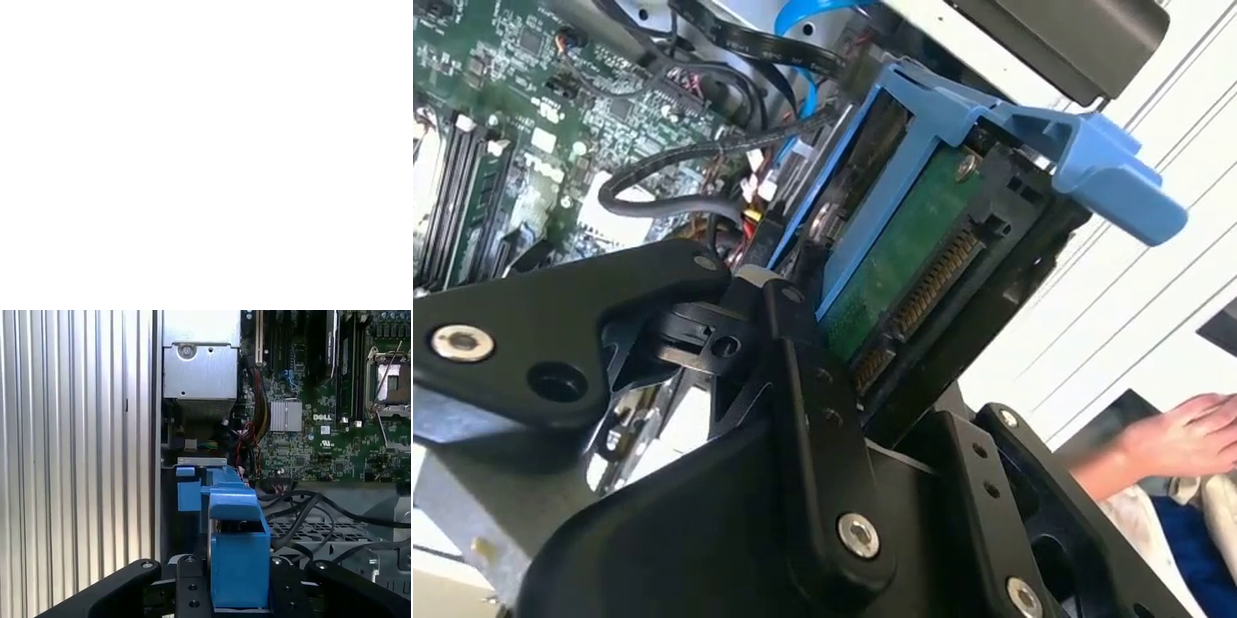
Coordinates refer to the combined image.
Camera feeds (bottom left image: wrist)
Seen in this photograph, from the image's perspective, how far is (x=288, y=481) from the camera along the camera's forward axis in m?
0.363

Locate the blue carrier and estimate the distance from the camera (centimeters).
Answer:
(237, 548), 9.8 centimeters

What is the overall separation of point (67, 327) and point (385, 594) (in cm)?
46.1

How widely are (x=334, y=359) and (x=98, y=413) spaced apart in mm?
323

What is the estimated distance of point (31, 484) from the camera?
37.5 centimetres

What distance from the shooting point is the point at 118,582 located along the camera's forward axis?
0.305 feet

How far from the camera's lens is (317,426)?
363 millimetres

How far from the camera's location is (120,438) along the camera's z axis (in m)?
0.379

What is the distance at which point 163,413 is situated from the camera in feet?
0.765

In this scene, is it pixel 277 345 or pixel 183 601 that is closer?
pixel 183 601

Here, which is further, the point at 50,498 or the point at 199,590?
the point at 50,498

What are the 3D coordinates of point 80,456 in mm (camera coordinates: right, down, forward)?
(-186, -17, 377)

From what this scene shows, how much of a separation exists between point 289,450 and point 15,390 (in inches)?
16.18

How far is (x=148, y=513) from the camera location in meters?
0.384

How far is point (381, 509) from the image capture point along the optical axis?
0.309 metres

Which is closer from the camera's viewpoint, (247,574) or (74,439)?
(247,574)

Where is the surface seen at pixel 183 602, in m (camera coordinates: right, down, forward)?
(-0.007, 0.044, 0.081)

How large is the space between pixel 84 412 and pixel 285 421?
0.960 feet
